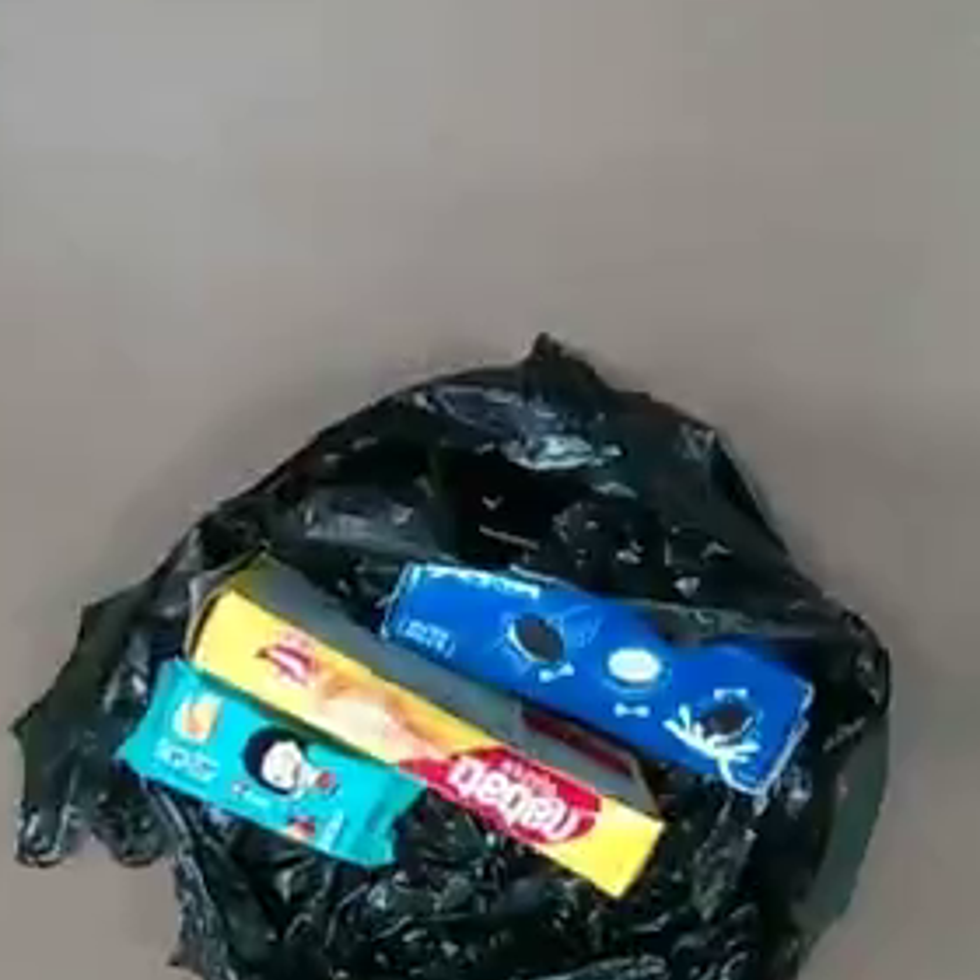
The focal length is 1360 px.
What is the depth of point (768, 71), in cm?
55.6
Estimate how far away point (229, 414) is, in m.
0.596
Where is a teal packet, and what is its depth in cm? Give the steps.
Location: (208, 743)
Opposite edges: (148, 711), (389, 832)
Span in the image = √((389 − 148)² + (832 − 711)²) = 270 px
Actual span ≈ 11.9 cm
Distance = focal length × actual span ÷ span in the image = 1360 × 11.9 ÷ 270 = 59.9 cm
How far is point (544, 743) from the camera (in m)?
0.556
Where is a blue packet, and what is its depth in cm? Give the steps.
Location: (719, 708)
Opposite edges: (400, 578), (795, 740)
Span in the image = √((795 − 400)² + (740 − 578)²) = 427 px
Actual span ≈ 17.7 cm
Distance = focal length × actual span ÷ span in the image = 1360 × 17.7 ÷ 427 = 56.4 cm
